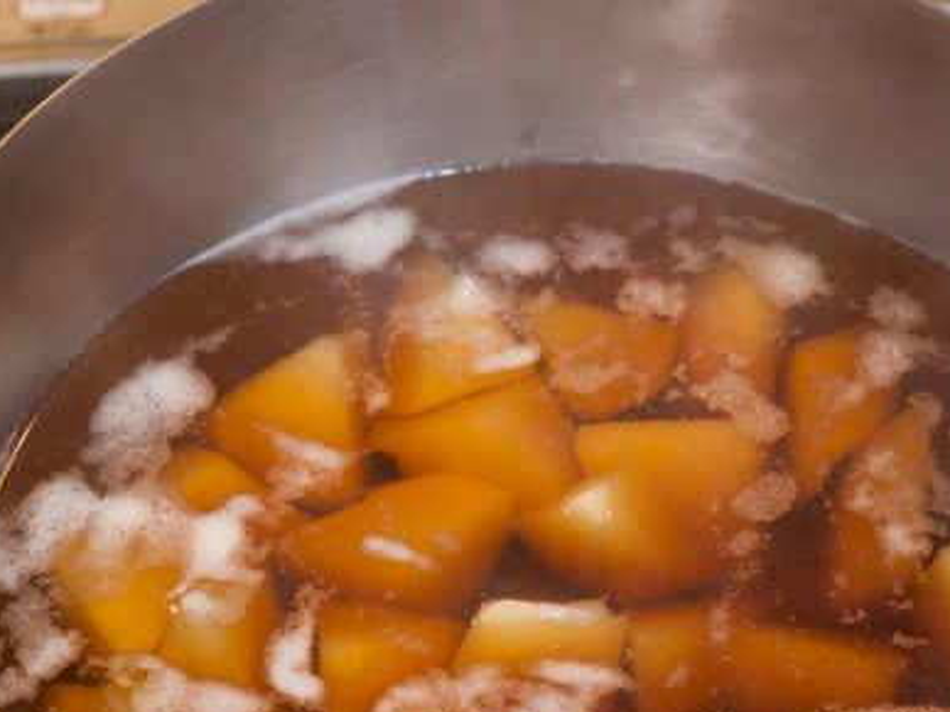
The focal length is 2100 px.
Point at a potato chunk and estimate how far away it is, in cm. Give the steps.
Location: (411, 543)
Endpoints: (295, 561), (506, 526)
Apparent span = sqrt((506 - 295)^2 + (561 - 526)^2) = 214 px
Actual span: about 3.9 cm
Distance = focal length * actual span / apparent span = 2100 * 3.9 / 214 = 38.3 cm
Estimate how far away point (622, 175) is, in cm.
44.2
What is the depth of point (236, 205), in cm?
43.4
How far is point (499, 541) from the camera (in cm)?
38.0
